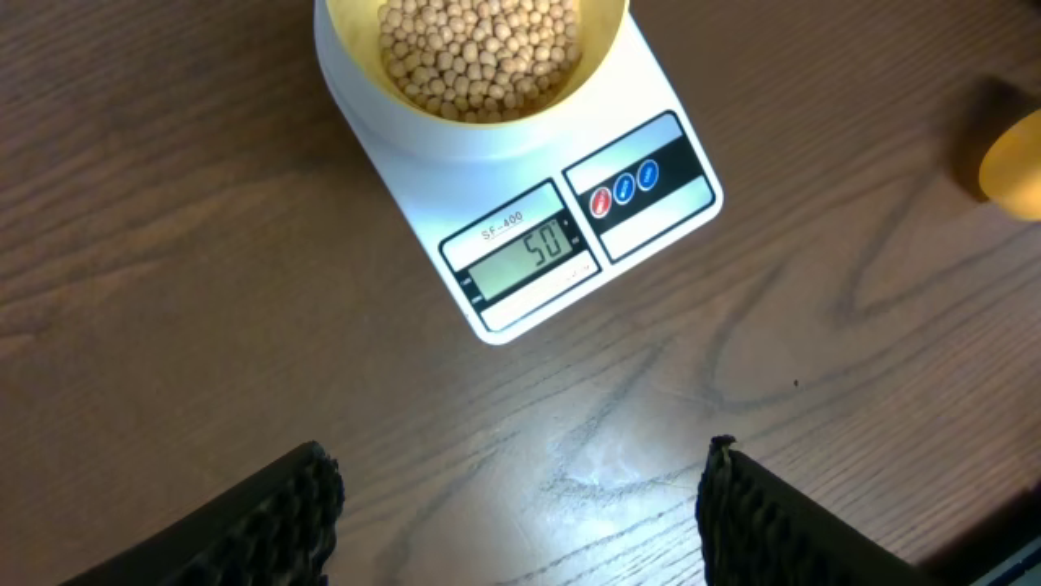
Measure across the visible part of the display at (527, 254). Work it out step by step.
Real span: about 5.1 cm
Opposite edges: (477, 284), (563, 234)
Span in pixels = sqrt((563 - 477)^2 + (284 - 234)^2) = 99 px
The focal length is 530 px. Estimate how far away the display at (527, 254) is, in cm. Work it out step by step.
Depth = focal length * real span / span in pixels = 530 * 5.1 / 99 = 27.3 cm
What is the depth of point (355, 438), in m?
0.283
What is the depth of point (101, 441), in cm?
27.2
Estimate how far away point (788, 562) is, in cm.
7.1
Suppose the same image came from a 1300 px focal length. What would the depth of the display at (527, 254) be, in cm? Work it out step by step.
Depth = focal length * real span / span in pixels = 1300 * 5.1 / 99 = 67.0 cm
